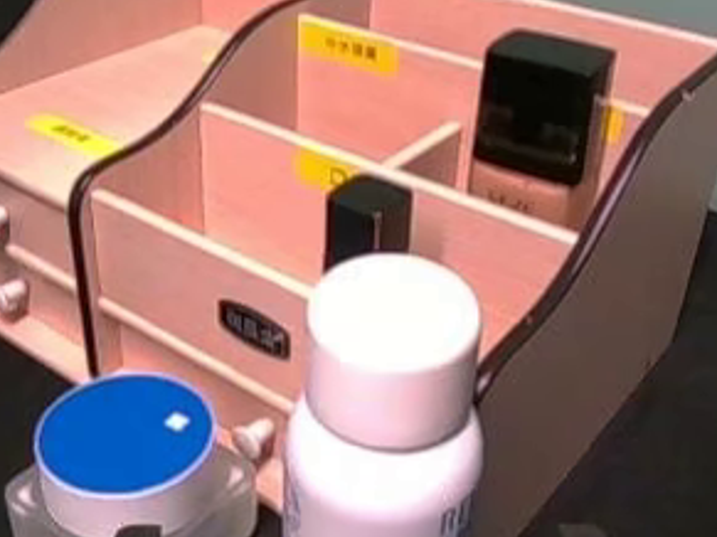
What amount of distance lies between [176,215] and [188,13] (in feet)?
0.533

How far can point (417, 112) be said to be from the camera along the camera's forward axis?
1.255ft

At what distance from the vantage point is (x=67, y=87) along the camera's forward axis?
0.430m

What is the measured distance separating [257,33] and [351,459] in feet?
0.754

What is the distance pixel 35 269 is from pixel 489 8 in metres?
0.214

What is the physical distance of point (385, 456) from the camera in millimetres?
196

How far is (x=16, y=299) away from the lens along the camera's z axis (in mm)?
399

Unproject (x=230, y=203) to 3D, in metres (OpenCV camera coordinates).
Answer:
(-0.051, -0.026, 0.381)

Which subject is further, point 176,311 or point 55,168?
point 55,168

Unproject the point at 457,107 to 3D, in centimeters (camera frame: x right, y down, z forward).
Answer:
(3.7, -6.2, 37.1)

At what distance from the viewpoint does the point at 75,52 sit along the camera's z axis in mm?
447

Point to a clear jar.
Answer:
[139,486]

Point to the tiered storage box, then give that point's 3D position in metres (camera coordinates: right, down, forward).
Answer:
(60,75), at (-0.139, -0.090, 0.443)

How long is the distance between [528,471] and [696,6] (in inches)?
11.92

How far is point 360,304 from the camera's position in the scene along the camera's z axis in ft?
0.638

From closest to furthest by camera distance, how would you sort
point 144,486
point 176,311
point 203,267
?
point 144,486
point 203,267
point 176,311

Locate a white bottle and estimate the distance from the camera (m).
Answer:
(378, 520), 0.198 m

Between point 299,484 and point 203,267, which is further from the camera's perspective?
point 203,267

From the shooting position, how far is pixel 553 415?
313 millimetres

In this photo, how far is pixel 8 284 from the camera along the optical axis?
1.307 ft
